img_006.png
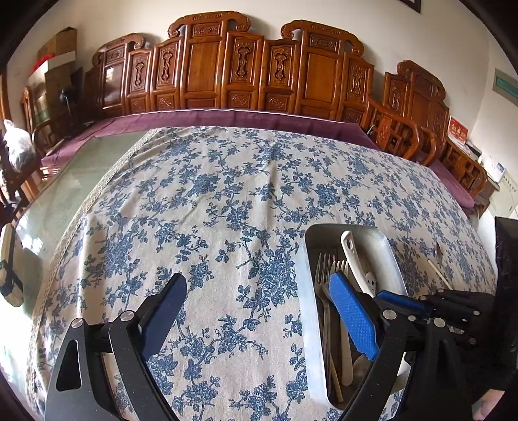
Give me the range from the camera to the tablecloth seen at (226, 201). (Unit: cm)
32.3
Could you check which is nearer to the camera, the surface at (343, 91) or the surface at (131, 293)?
surface at (131, 293)
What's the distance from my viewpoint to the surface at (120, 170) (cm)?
36.6
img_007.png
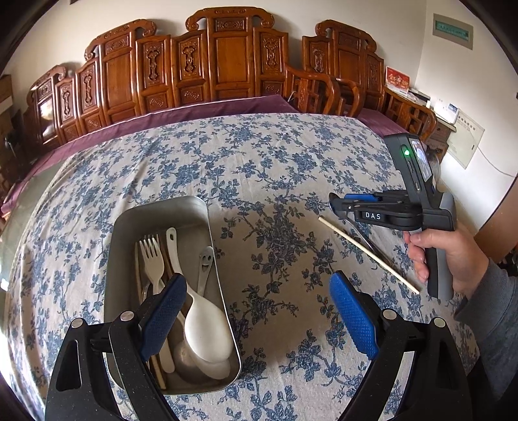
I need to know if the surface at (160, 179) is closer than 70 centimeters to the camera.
yes
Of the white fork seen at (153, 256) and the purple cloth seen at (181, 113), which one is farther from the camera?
purple cloth
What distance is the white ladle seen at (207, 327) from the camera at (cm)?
15.2
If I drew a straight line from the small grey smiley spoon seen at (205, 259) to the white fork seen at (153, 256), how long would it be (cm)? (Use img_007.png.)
6.4
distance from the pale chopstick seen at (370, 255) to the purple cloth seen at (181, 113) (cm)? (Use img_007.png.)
100.0
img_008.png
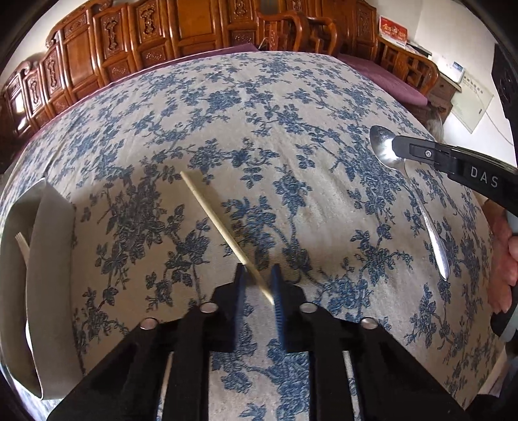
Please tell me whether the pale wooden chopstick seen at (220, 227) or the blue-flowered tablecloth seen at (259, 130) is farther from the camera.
blue-flowered tablecloth
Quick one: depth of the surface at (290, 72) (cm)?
29.8
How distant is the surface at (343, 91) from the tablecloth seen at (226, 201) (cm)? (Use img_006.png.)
112.2
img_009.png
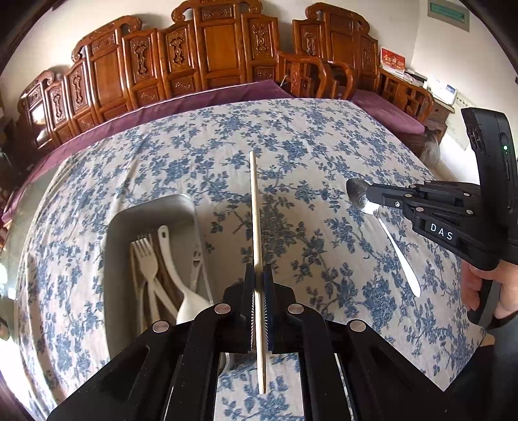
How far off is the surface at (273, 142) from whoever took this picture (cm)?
38.5
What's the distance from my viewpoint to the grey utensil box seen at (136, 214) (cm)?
22.5
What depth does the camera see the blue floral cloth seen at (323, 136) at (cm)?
40.6
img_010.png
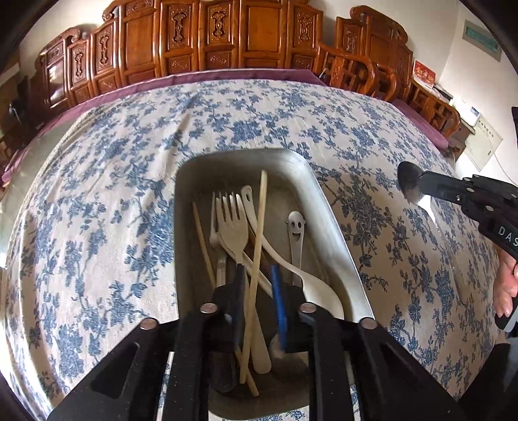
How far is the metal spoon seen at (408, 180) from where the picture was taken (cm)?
13.3
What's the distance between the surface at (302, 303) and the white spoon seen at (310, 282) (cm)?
6.6
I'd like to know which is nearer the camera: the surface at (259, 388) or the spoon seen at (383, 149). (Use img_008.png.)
surface at (259, 388)
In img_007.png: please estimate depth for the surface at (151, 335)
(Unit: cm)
6.6
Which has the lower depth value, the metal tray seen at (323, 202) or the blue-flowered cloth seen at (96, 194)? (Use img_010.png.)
metal tray
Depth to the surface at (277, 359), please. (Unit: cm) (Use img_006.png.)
17.0
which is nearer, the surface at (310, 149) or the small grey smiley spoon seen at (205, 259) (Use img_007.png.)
small grey smiley spoon seen at (205, 259)
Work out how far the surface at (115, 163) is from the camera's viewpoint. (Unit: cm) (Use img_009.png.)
36.6
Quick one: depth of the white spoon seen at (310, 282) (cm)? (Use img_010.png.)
14.4
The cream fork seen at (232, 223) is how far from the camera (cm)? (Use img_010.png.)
17.6
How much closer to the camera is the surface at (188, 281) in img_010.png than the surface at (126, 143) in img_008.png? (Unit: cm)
5.2
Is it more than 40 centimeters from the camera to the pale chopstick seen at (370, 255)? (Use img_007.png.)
no
